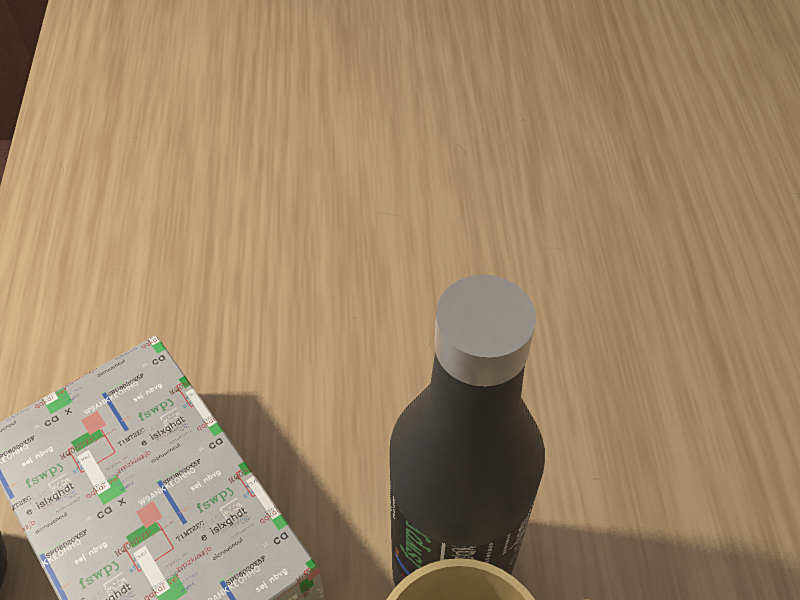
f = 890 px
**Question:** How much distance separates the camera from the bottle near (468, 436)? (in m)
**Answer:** 0.301 m.

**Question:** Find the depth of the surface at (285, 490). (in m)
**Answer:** 0.482 m.

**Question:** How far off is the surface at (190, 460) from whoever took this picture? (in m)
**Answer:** 0.423 m.

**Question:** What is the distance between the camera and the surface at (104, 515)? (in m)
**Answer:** 0.407 m.

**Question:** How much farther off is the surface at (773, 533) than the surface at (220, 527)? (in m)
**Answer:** 0.064 m.

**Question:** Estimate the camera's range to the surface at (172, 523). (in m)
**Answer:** 0.405 m.

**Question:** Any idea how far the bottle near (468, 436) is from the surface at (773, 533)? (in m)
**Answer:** 0.252 m.

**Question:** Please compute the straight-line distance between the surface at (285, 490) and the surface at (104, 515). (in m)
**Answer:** 0.105 m.

